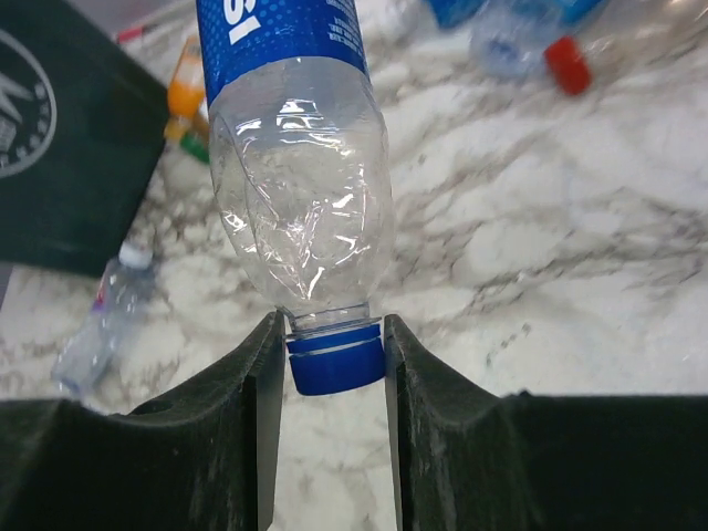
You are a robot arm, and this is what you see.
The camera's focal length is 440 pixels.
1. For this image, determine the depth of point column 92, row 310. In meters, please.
about 0.485 m
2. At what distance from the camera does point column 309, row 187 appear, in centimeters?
about 13.5 cm
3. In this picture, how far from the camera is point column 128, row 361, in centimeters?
about 48.0 cm
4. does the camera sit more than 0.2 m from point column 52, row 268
yes
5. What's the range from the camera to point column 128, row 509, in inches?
about 1.9 in
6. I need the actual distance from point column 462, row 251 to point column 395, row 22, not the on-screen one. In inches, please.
about 10.0 in
